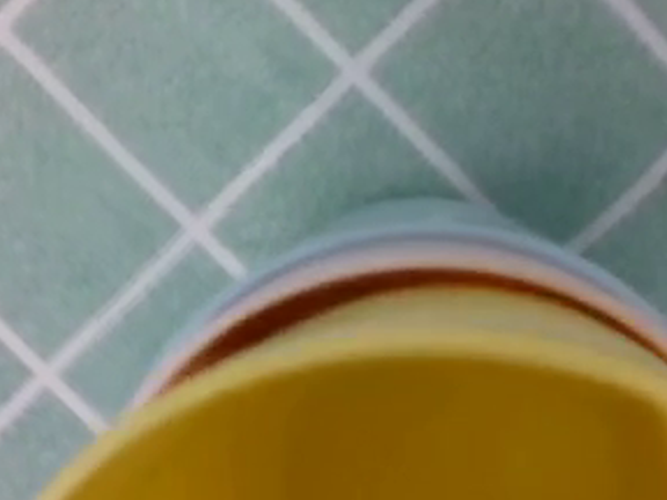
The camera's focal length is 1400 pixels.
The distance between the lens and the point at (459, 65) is 10.1 in.
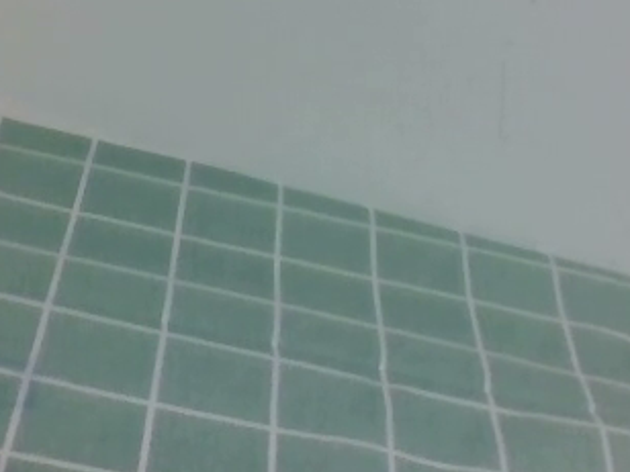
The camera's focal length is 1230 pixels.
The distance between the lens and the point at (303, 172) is 25.1 in.
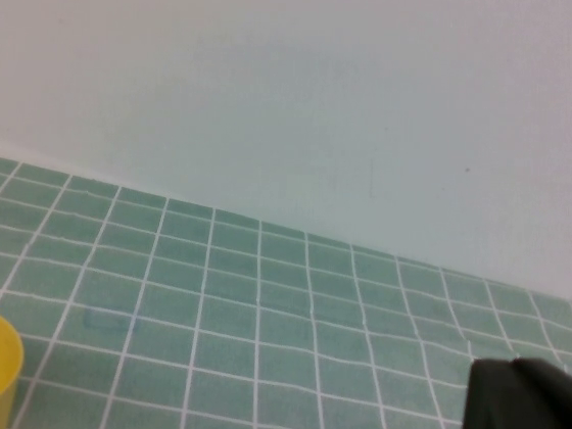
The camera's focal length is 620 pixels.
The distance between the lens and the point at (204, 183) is 24.5 in.
